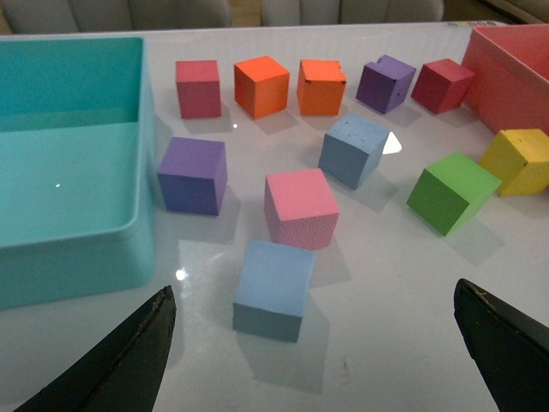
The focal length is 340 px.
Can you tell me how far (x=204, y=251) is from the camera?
0.359m

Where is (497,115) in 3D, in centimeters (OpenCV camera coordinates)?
(34.0, -14.5, 51.6)

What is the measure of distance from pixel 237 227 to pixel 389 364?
201mm

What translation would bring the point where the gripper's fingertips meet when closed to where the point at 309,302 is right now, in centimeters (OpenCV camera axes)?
(2.5, 6.7, 22.7)

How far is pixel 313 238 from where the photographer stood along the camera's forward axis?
0.346 metres

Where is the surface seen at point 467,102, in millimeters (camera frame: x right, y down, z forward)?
(326, -183, 574)

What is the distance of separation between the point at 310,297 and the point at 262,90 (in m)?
0.295

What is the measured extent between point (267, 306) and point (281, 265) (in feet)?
0.124

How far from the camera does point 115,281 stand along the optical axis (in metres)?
0.302

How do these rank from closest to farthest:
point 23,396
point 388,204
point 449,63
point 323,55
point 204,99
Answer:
point 23,396 < point 388,204 < point 204,99 < point 449,63 < point 323,55

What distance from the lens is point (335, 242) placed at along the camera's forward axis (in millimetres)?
377

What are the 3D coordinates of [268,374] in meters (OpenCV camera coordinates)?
(-0.005, 0.136, 0.283)

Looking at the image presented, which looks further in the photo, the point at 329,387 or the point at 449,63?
the point at 449,63

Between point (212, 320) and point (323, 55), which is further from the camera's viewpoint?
point (323, 55)

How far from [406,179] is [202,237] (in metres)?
0.273

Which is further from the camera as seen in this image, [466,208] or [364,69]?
[364,69]

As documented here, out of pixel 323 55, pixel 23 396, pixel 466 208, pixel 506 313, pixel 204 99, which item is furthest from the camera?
pixel 323 55

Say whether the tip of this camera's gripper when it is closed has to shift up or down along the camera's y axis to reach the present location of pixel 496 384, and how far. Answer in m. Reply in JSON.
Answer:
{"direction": "down", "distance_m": 0.022}

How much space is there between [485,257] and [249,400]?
11.53 inches

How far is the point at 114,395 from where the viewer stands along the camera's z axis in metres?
0.069

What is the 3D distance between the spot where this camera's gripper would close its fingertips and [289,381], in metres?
0.216

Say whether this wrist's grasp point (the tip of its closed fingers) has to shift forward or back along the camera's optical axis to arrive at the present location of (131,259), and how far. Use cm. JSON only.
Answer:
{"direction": "forward", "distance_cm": 17.9}

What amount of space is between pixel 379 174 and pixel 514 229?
0.170m

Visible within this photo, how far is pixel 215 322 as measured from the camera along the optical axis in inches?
12.22

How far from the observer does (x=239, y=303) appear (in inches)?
10.15

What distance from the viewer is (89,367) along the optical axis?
6.8cm

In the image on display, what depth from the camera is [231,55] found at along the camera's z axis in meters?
0.641
